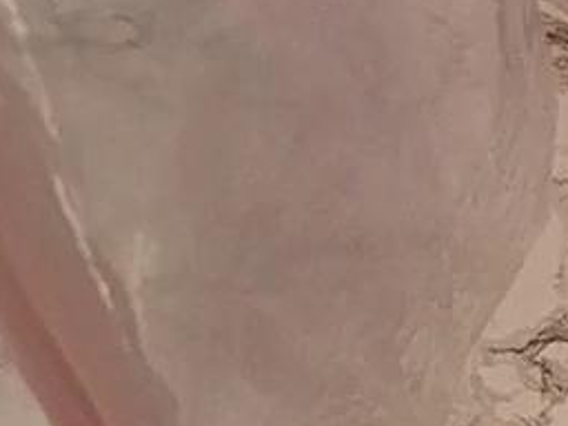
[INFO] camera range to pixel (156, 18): 42.3 centimetres.
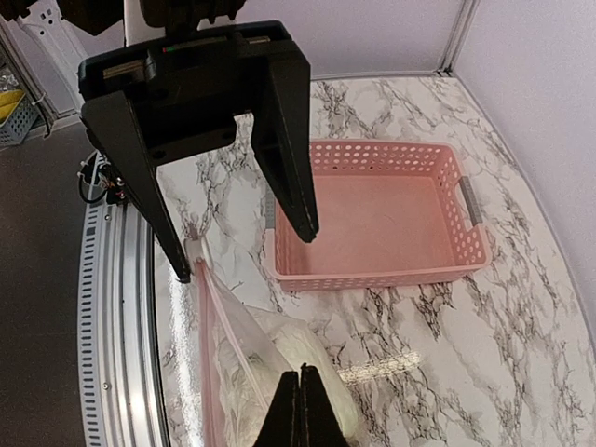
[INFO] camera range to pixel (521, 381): 35.7 centimetres.
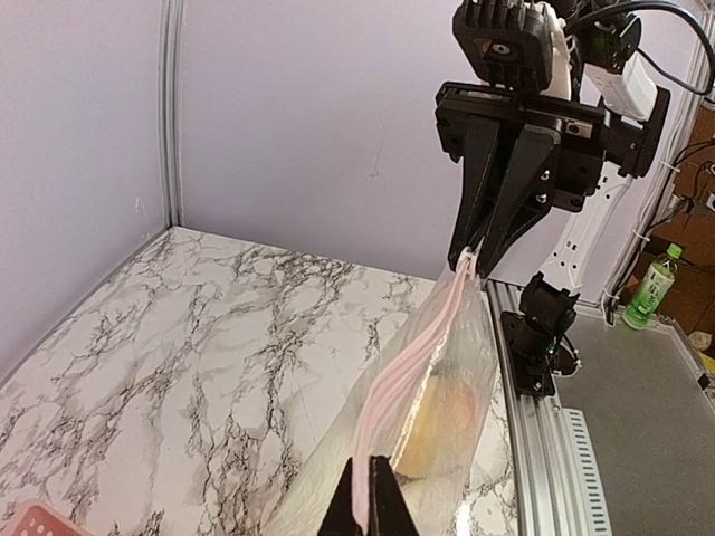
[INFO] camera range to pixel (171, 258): 67.4 centimetres.
